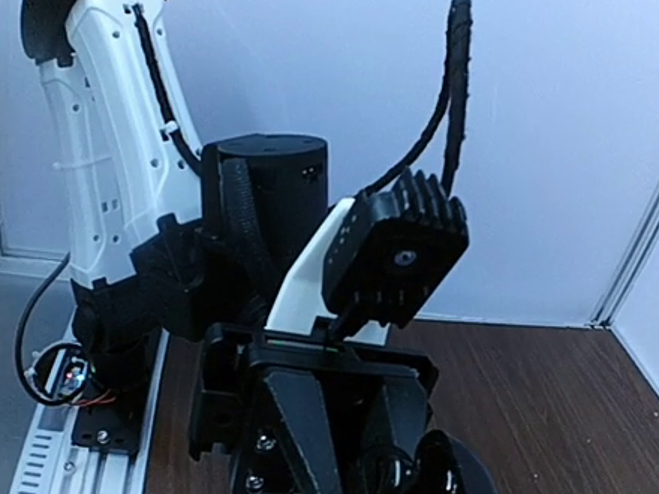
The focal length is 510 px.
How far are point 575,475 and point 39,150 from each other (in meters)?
0.771

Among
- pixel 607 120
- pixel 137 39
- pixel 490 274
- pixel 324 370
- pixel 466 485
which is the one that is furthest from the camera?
pixel 490 274

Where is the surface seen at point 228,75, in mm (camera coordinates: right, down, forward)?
(-121, -200, 567)

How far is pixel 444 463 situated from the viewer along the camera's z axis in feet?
0.451

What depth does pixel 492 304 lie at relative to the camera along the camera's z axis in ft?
2.598

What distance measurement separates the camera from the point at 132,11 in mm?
303

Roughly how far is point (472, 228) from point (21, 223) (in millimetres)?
647

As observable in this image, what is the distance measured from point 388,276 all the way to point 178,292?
164 millimetres

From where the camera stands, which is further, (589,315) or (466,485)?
(589,315)

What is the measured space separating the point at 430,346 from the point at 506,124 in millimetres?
315

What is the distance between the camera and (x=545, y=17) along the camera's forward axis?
55.8 cm

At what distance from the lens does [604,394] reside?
62.7 cm

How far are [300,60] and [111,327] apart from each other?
35.7cm

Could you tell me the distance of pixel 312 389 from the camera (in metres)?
0.172

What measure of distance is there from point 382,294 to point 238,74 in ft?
1.548

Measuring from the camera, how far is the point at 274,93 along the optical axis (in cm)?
58.5

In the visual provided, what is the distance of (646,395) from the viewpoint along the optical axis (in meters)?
0.634

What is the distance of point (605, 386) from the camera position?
0.642 metres

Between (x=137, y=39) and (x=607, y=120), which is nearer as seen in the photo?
(x=137, y=39)

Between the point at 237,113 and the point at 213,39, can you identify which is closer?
the point at 213,39

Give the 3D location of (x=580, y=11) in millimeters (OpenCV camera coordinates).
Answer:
(315, -312, 554)

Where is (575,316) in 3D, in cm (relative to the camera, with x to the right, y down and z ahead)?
(44.5, 12.5, 84.0)

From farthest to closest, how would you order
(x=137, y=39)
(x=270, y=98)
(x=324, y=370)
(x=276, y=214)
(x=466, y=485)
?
1. (x=270, y=98)
2. (x=137, y=39)
3. (x=276, y=214)
4. (x=324, y=370)
5. (x=466, y=485)
